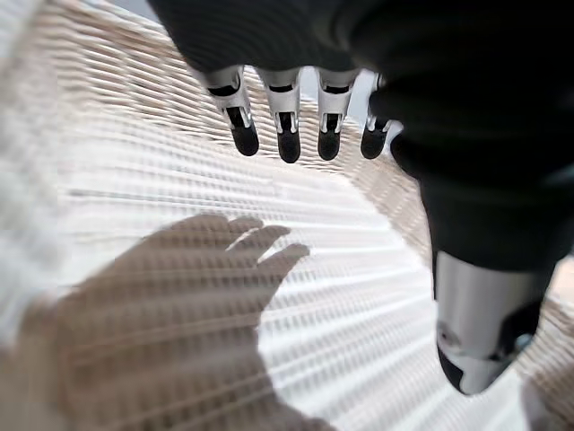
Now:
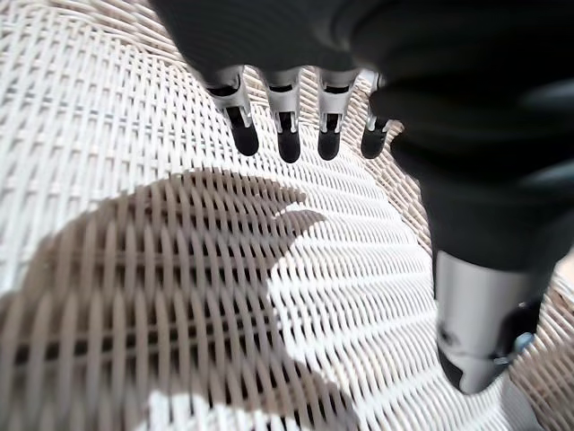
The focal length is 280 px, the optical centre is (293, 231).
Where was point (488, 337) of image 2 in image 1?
on the gripper
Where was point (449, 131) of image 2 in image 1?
on the gripper
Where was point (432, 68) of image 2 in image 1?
on the gripper
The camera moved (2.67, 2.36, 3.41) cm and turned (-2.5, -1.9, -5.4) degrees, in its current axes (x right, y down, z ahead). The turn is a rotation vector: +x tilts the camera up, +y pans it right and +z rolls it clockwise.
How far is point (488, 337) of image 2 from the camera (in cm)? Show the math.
Same point in image 1: it moves with the camera, so can't triangulate
Estimated depth ≈ 6.4 cm
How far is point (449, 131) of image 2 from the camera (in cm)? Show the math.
Same point in image 1: it moves with the camera, so can't triangulate
Estimated depth ≈ 4.9 cm
